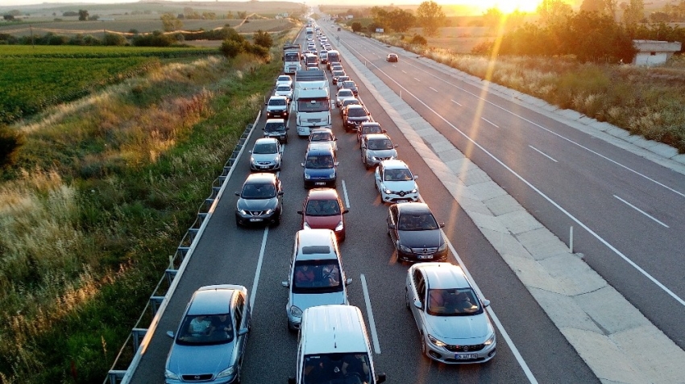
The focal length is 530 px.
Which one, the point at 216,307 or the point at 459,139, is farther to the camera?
the point at 459,139

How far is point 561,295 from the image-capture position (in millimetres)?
14578

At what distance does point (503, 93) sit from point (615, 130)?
1714 cm

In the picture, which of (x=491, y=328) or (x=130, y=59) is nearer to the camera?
(x=491, y=328)

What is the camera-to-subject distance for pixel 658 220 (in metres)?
19.4

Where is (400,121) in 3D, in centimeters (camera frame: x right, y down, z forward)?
(416, -512, 3797)

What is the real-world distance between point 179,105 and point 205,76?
17408mm

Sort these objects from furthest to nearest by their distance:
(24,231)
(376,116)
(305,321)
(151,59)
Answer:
(151,59) > (376,116) > (24,231) > (305,321)

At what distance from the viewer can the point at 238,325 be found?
38.1ft

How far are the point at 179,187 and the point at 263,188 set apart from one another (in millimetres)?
6395

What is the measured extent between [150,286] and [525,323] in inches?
408

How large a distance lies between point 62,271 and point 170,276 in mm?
4087

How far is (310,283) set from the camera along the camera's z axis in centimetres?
1296

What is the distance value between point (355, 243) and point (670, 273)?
960 cm

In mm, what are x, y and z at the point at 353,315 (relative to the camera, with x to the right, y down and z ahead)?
(221, 2500, 10664)

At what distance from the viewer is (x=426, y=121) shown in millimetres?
37656

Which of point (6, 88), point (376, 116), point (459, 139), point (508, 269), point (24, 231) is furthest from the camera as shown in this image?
point (6, 88)

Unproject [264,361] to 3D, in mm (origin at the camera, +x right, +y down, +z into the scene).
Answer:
(-1725, 3771, 11664)

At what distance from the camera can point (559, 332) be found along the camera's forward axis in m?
12.8

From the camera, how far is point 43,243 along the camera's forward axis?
18078 mm

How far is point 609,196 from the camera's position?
866 inches

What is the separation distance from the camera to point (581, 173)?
25.1m

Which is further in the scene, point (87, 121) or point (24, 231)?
point (87, 121)
